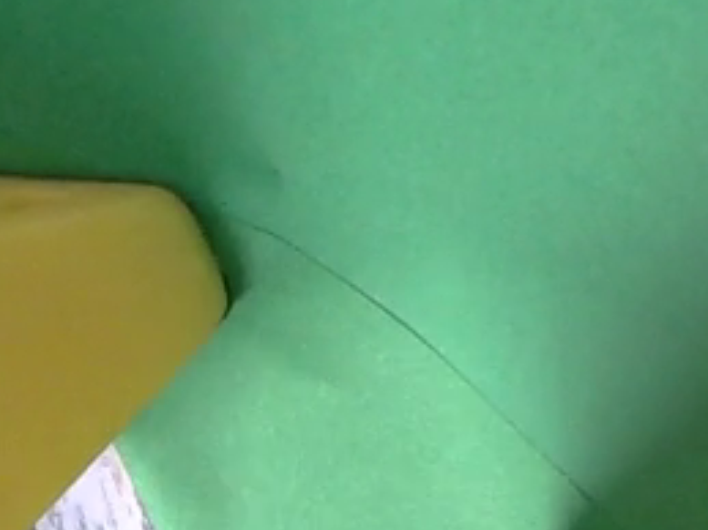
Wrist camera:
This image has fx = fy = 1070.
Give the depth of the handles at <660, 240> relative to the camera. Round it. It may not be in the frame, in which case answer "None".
None
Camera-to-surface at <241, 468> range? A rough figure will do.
about 125 millimetres
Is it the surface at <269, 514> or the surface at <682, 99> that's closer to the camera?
the surface at <682, 99>
